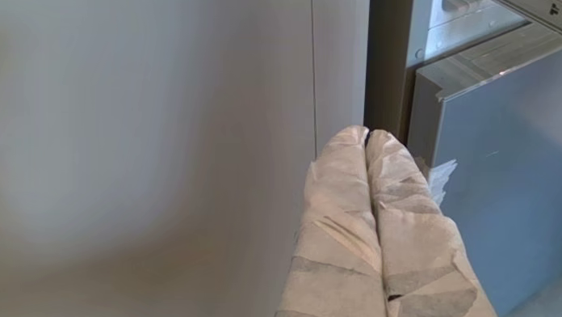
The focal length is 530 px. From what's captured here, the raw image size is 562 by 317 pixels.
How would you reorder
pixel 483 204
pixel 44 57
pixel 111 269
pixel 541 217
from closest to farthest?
pixel 44 57 < pixel 111 269 < pixel 483 204 < pixel 541 217

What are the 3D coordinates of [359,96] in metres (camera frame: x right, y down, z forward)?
(0.088, -0.070, 0.592)

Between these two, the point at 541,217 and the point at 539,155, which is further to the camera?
the point at 541,217

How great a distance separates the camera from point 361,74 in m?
0.572

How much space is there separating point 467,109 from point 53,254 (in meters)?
0.437

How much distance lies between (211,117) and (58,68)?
144 mm

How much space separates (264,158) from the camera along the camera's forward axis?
22.51 inches

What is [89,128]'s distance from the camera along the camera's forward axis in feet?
1.461

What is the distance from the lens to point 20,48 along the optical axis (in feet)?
1.247

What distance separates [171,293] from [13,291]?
17.5cm

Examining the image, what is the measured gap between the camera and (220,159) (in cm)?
54.1

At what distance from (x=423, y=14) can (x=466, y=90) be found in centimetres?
8.9

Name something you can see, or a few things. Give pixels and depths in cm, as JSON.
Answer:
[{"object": "pale cabinet panel", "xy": [44, 121], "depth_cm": 42.2}]

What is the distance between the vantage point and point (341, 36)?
52.3cm

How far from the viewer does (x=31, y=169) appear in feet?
1.453

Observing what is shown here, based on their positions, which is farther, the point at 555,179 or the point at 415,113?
the point at 555,179

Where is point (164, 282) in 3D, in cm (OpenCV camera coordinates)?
(-13.2, 14.1, 61.5)

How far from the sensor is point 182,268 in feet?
2.019
